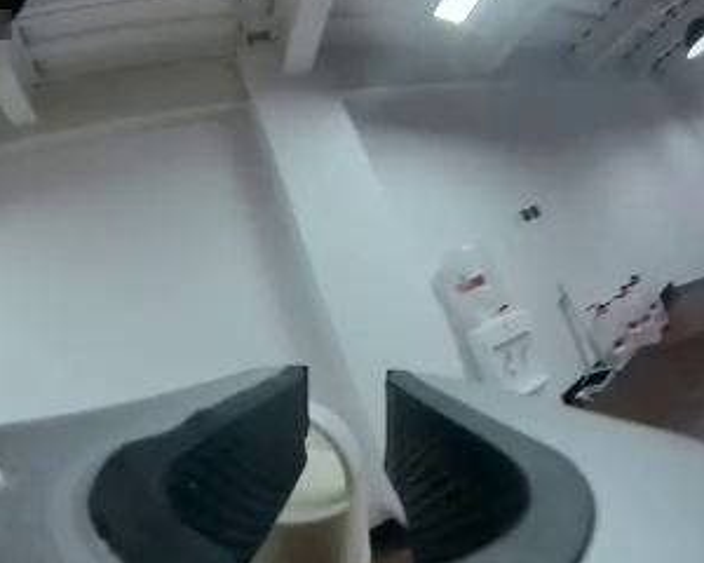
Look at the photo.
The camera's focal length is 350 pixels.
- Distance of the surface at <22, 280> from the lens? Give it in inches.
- 54.1 inches, roughly.
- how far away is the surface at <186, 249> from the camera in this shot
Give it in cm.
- 169.1 centimetres.
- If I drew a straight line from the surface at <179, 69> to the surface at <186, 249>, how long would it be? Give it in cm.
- I get 113.0 centimetres.
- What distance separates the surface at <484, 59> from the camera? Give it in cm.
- Estimated at 249.4 centimetres.
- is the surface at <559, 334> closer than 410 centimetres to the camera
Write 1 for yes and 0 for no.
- 1
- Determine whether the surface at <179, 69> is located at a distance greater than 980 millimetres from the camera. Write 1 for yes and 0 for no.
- 1
